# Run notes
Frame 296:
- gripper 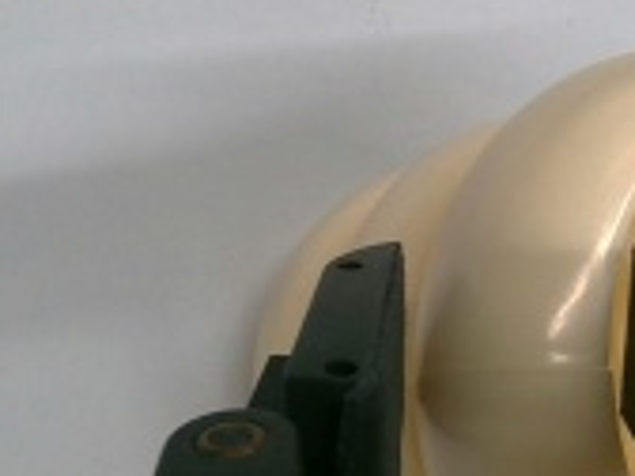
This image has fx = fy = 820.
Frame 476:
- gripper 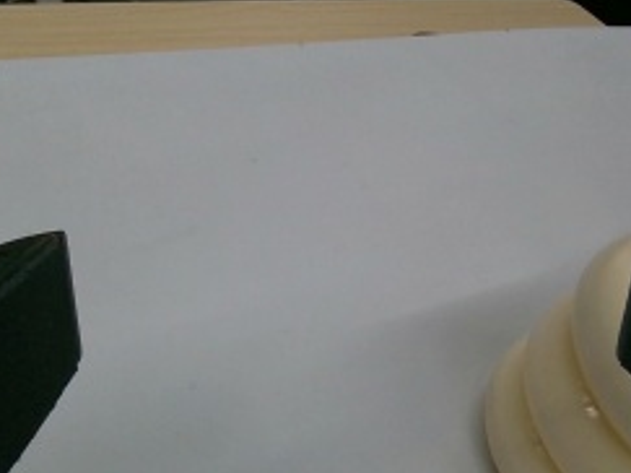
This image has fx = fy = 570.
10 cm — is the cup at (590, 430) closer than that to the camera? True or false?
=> false
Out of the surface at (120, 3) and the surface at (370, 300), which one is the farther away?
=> the surface at (120, 3)
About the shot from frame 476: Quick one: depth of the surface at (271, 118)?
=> ~34.5 cm
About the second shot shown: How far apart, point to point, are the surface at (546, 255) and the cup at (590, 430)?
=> ~15.7 cm
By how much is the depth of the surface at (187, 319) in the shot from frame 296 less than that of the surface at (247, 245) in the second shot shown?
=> 10.1 cm
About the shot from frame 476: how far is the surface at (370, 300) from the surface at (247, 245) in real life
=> ~6.5 cm
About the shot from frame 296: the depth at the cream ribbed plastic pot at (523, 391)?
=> ~8.3 cm
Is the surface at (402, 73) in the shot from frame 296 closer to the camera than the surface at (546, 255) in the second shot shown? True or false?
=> true
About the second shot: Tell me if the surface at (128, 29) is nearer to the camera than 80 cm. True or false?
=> true
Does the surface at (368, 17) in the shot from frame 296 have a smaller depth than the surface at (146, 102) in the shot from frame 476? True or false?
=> true
